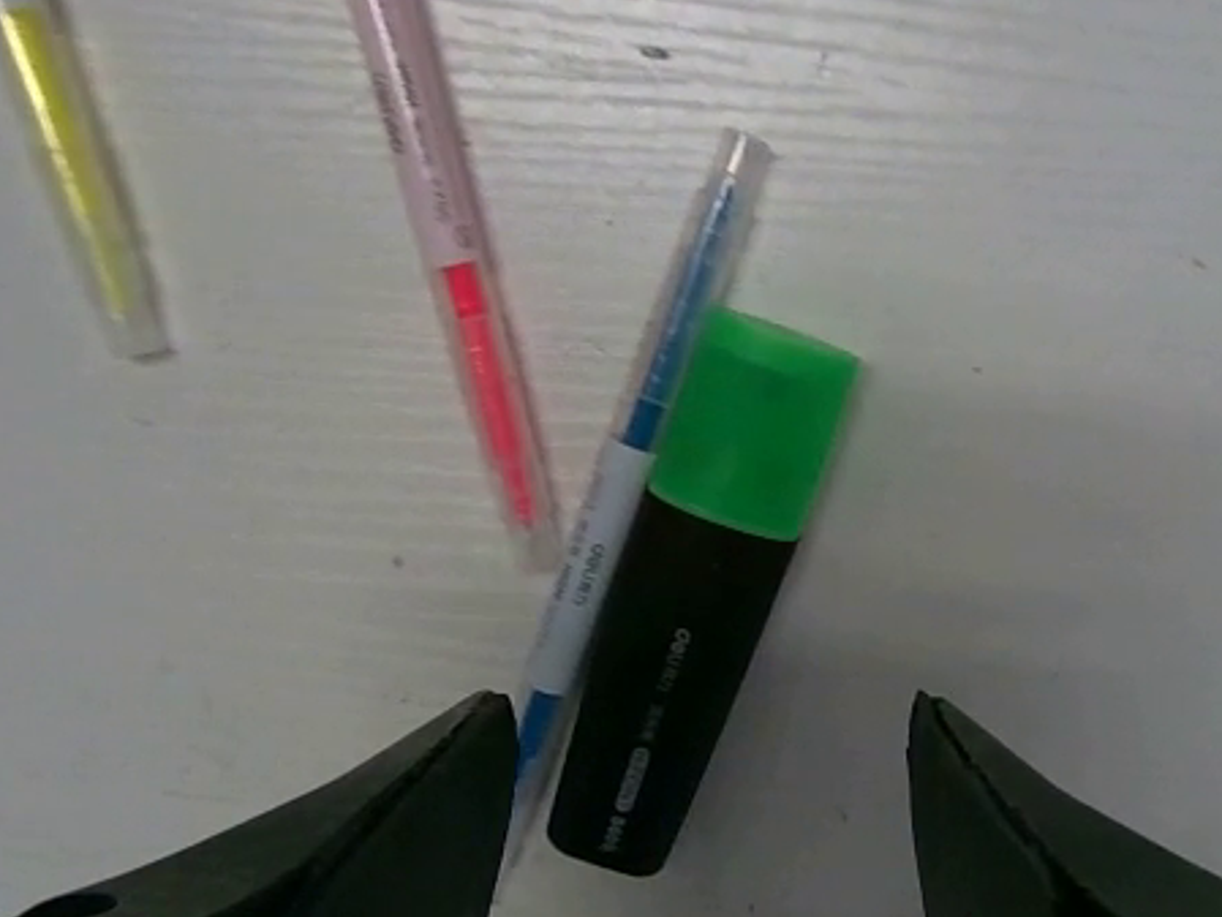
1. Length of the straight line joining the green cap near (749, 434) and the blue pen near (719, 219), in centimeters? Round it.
approx 4 cm
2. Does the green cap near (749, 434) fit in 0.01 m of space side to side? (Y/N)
N
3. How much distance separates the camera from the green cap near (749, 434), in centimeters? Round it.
That's 17 cm.
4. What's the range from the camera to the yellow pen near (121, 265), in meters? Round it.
About 0.18 m from the camera.
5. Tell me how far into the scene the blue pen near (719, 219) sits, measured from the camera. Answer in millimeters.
Maybe 176 mm.
